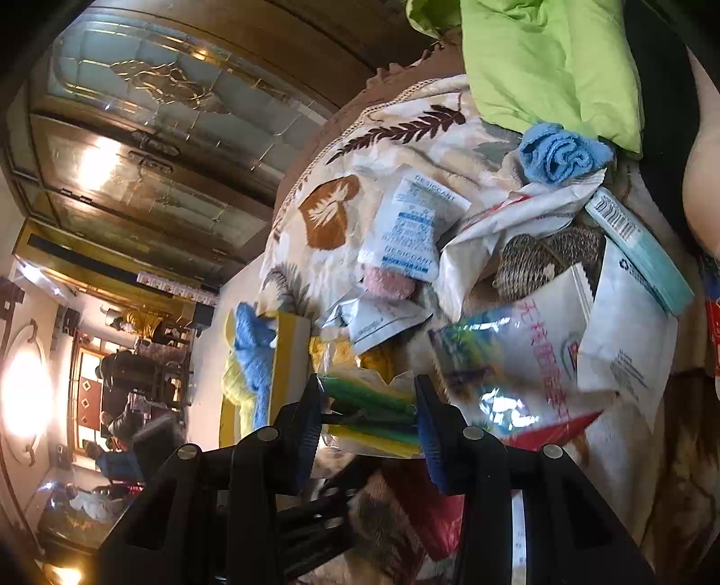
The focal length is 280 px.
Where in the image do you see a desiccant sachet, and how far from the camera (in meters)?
(412, 224), 0.194 meters

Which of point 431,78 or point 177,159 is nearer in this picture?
point 431,78

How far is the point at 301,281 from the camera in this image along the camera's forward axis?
1.127 feet

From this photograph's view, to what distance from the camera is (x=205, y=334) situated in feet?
8.247

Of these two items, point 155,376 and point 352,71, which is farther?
point 155,376

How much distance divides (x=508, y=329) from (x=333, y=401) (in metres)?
0.082

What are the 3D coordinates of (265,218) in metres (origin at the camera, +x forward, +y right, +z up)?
(1.418, -0.570, 0.504)

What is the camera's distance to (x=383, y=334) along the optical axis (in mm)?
200

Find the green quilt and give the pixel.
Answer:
(548, 59)

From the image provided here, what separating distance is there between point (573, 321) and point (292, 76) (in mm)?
993

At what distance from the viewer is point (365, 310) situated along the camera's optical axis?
206 mm

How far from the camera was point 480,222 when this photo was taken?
0.132 metres

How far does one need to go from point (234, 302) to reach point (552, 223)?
221.0cm

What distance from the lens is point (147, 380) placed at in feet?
7.693

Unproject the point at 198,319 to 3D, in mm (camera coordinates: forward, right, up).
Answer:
(2391, -1679, -99)

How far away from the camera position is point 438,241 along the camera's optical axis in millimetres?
206

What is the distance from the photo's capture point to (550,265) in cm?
10.9

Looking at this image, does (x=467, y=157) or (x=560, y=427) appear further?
(x=467, y=157)

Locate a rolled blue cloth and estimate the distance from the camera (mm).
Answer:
[558,152], 97 mm

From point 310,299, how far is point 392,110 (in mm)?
273
